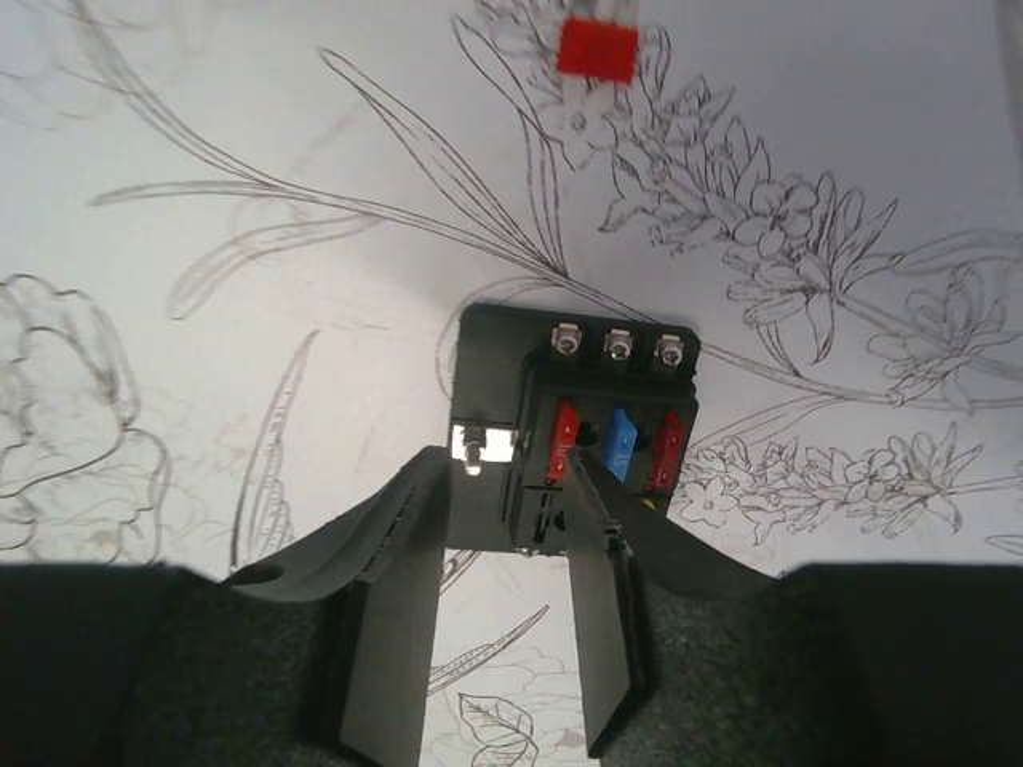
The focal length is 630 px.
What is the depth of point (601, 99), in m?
0.158
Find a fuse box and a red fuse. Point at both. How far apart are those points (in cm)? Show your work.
Fuse box: pixel (549, 382), depth ~ 17.2 cm
Red fuse: pixel (566, 427), depth ~ 16.9 cm
Gap in the image plane ~ 1.3 cm
Depth gap = 17.2 - 16.9 = 0.3 cm
Distance = sqrt(gap in the image plane**2 + depth gap**2) = sqrt(1.3**2 + 0.3**2) = 1.3 cm
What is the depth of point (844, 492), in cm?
21.7
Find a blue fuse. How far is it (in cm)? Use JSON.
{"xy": [619, 443], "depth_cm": 16.7}
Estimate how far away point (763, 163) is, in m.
0.167
